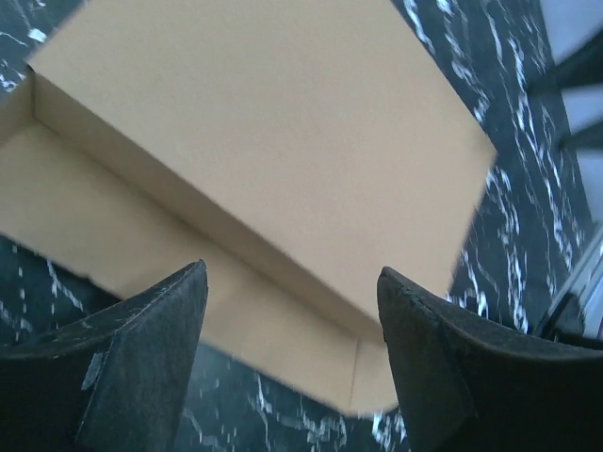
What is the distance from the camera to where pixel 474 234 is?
1.291 ft

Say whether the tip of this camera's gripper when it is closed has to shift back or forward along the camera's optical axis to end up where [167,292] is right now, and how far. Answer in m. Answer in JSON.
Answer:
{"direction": "back", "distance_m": 0.040}

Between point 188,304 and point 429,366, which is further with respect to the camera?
point 188,304

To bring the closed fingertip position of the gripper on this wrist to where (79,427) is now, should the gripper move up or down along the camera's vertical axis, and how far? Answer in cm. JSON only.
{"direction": "down", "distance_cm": 1.7}

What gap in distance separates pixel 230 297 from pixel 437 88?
203mm

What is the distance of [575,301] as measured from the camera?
53.2 cm

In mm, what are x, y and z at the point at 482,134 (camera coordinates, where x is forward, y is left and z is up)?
(293, -151, 75)

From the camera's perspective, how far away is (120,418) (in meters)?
0.077

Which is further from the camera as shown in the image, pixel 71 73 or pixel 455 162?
pixel 455 162

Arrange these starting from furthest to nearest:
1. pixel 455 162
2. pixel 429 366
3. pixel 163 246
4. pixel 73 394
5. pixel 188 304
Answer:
pixel 455 162 > pixel 163 246 > pixel 188 304 > pixel 429 366 > pixel 73 394

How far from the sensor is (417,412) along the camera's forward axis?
0.100m

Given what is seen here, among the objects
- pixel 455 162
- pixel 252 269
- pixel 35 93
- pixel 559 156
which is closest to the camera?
pixel 35 93

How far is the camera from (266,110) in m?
0.180

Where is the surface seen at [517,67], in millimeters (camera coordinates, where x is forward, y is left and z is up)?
(459, -281, 203)

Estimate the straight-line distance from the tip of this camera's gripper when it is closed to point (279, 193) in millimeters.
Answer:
50

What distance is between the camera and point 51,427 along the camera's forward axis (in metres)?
0.060

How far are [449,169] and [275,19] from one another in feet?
0.519

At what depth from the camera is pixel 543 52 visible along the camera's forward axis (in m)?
0.501

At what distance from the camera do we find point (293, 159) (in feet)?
0.617

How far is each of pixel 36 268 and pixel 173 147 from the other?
96mm

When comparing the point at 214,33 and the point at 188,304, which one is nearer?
the point at 188,304

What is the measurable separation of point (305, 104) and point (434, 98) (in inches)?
4.58

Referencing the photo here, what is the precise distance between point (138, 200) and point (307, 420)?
19.2 centimetres

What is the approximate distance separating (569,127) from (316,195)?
0.547 metres

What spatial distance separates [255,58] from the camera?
17.8cm

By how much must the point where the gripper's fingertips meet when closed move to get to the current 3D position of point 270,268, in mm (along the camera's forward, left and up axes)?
(74, 13, -5)

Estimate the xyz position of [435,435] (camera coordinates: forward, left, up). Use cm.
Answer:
(8.8, -3.4, -5.0)
